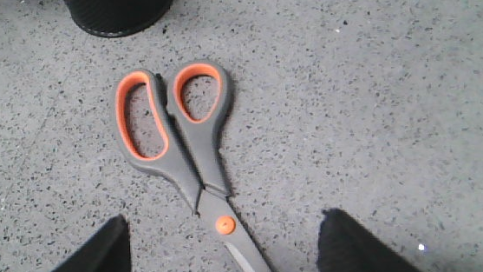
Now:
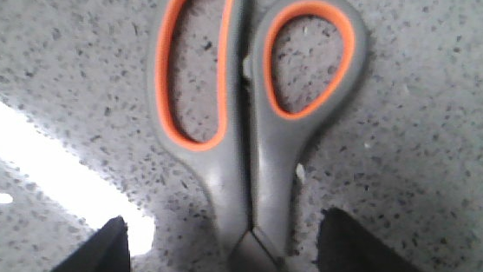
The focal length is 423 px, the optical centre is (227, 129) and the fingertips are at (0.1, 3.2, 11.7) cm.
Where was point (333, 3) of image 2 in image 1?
[201, 63]
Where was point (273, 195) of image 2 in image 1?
[209, 165]
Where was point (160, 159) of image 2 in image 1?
[140, 180]
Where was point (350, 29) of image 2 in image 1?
[216, 71]
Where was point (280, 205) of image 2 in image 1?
[214, 167]
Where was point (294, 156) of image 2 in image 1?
[212, 141]
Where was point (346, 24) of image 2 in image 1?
[214, 70]
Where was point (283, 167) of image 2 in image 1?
[208, 147]
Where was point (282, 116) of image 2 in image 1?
[196, 123]
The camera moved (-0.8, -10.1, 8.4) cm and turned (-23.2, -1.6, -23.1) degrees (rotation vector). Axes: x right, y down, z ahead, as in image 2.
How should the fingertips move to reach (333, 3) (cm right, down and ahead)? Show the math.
Same point in image 1: (201, 63)
Lens distortion: small
Corrected for the turn = (201, 63) rotated by (23.2, 1.6, 23.1) degrees = (280, -134)
Disparity in y = -134 - 3 = -137 px
Pixels from centre = -134 - 129 = -263 px
Depth = (focal length × move down - pixels from centre × move ahead) / disparity = (423 × (-10.1) - (-263) × 8.4) / (-137) = (-4272.3 - (-2209.2)) / (-137) = -2063.1 / (-137) = 15.1 cm
Right of the camera = (x - centre x) × depth / focal length = (333 - 227) × 15.1 / 423 = 3.8 cm
Down from the camera = (y - centre y) × depth / focal length = (3 - 129) × 15.1 / 423 = -4.5 cm
From the fingertips = (right, down, depth) - fingertips = (3.8, -4.5, 15.1) - (0.1, 3.2, 11.7) = (3.7, -7.7, 3.4) cm
Between the fingers? no
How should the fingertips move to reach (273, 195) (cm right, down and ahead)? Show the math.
Same point in image 1: (209, 165)
Lens distortion: small
Corrected for the turn = (209, 165) rotated by (23.2, 1.6, 23.1) degrees = (242, -15)
Disparity in y = -15 - 195 = -210 px
Pixels from centre = -15 - 129 = -144 px
Depth = (focal length × move down - pixels from centre × move ahead) / disparity = (423 × (-10.1) - (-144) × 8.4) / (-210) = (-4272.3 - (-1209.6)) / (-210) = -3062.7 / (-210) = 14.6 cm
Right of the camera = (x - centre x) × depth / focal length = (273 - 227) × 14.6 / 423 = 1.6 cm
Down from the camera = (y - centre y) × depth / focal length = (195 - 129) × 14.6 / 423 = 2.3 cm
From the fingertips = (right, down, depth) - fingertips = (1.6, 2.3, 14.6) - (0.1, 3.2, 11.7) = (1.5, -0.9, 2.9) cm
Between the fingers? no
